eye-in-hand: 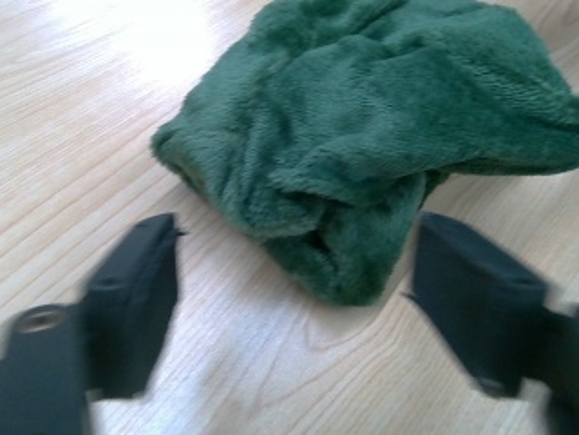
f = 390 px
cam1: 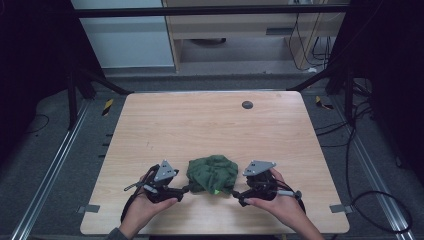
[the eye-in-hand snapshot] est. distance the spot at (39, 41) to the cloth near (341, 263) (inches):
9.1
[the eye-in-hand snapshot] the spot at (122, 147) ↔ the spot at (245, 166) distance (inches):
3.7
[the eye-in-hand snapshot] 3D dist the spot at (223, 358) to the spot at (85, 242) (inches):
3.1
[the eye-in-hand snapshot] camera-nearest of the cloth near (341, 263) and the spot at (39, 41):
cloth near (341, 263)
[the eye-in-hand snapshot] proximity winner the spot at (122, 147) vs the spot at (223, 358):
spot at (223, 358)
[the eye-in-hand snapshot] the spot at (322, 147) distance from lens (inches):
5.0
